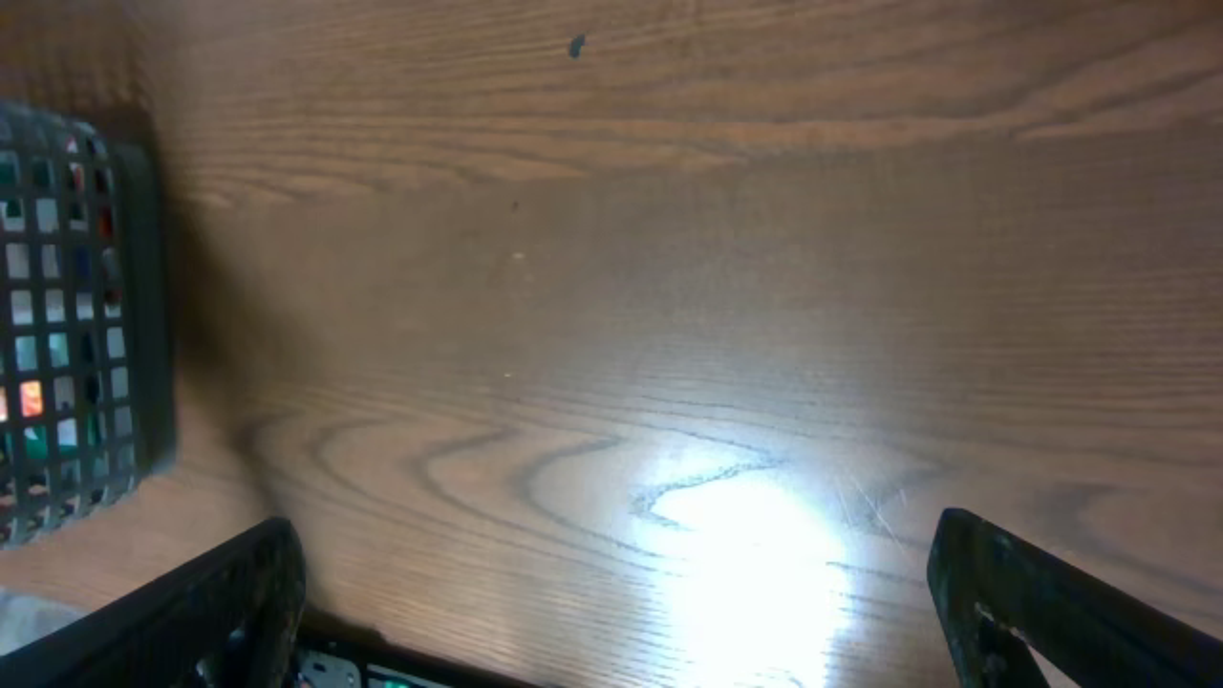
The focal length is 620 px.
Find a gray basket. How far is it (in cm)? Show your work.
Pixel: (86, 402)
Edges: (86, 125), (86, 515)
Span in pixels = 515 - 125 = 390 px
True span ≈ 34.6 cm
Depth = focal length × true span / span in pixels = 620 × 34.6 / 390 = 55.0 cm
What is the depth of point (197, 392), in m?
0.59
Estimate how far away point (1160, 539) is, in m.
0.32
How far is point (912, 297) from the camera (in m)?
0.35
